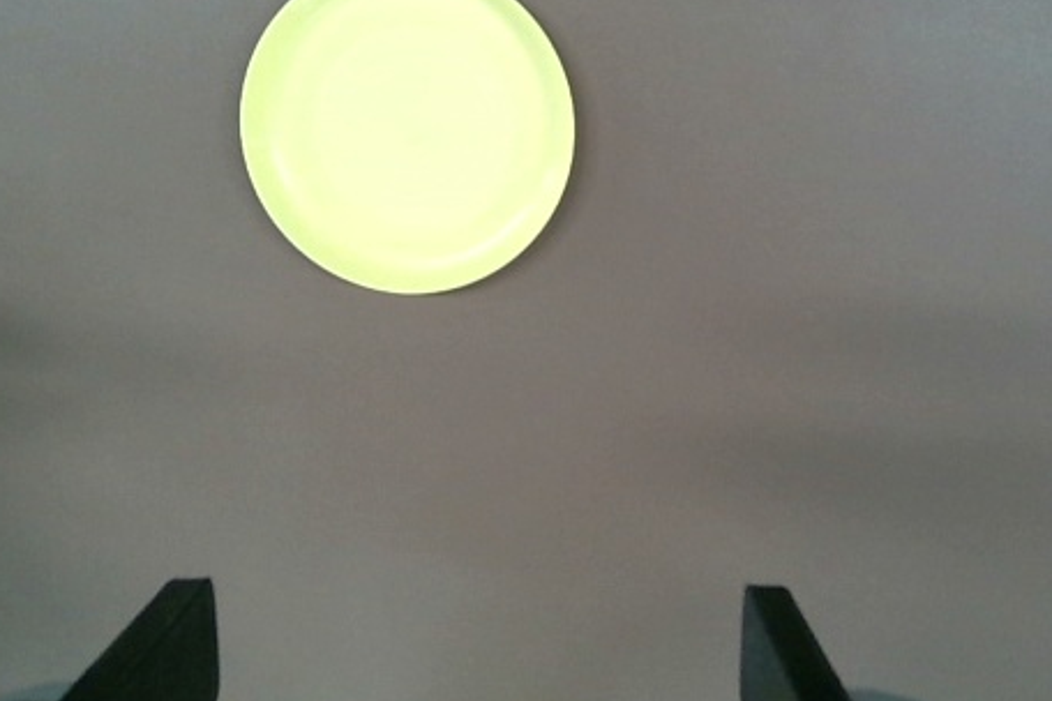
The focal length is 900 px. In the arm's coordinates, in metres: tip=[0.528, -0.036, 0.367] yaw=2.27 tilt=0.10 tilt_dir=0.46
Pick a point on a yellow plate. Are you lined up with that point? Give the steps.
Yellow plate: at (407, 104)
Going straight down, the gripper lands at: (537, 249)
Error right in the image ≈ -0.072 m
Error up in the image ≈ 0.085 m
Image right, in the arm's axes = (cos(yaw), sin(yaw)) = (cos(2.27), sin(2.27)) = (-0.644, 0.765)
Image up, in the arm's axes = (-sin(yaw), cos(yaw)) = (-0.765, -0.644)
Move = error right × image right + error up × image up = -0.072 × (-0.644, 0.765) + 0.085 × (-0.765, -0.644) = (-0.019, -0.110) m
New position = tip + move = (0.528, -0.036) + (-0.019, -0.110) = (0.509, -0.146) m
Distance to move = √((-0.019)² + (-0.110)²) = 0.112 m
Lined up (within 0.02 m)? 0.112 ≥ 0.02, so no
